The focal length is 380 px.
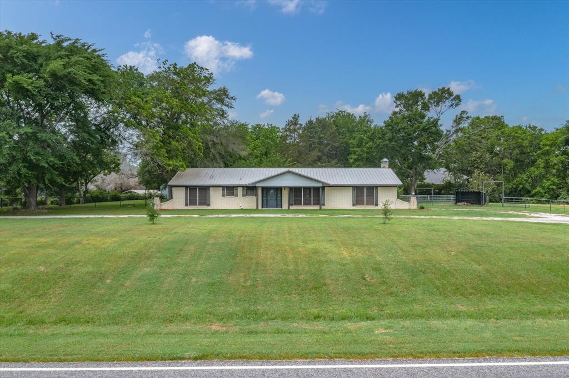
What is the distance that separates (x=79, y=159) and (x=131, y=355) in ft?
90.6

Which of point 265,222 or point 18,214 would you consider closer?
point 265,222

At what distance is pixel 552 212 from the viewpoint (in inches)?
1101

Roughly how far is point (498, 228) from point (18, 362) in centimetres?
1857

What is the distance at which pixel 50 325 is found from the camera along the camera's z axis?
368 inches

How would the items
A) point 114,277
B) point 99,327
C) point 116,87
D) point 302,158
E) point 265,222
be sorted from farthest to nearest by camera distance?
point 302,158 → point 116,87 → point 265,222 → point 114,277 → point 99,327

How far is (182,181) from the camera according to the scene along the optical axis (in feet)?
108

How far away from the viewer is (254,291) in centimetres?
1104

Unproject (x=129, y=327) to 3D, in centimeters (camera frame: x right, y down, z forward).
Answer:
(-373, 334, 905)

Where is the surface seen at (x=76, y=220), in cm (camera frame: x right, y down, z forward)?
(-1191, 178, 2158)

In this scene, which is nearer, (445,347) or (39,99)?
(445,347)

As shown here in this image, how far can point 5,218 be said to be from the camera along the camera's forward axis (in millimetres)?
23156

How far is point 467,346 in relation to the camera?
22.9 feet

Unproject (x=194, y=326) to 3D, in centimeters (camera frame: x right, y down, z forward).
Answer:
(-219, 334, 912)

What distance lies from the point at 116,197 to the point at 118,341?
4882 cm

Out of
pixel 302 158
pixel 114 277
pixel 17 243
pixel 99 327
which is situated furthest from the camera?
pixel 302 158

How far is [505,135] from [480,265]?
49.9m

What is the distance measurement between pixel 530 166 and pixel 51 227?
5956cm

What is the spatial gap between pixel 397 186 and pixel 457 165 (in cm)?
2550

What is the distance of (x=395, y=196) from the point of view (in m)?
33.0

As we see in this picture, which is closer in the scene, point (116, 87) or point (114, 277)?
point (114, 277)

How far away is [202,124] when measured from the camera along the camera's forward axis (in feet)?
117

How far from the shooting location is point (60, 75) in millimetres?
25734
